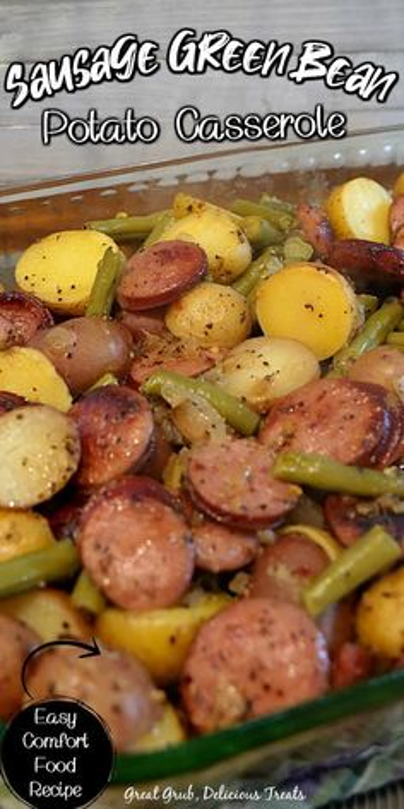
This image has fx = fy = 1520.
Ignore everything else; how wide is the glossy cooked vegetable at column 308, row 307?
34 mm

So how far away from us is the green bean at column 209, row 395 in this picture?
459 mm

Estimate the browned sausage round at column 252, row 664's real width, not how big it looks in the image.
38 mm

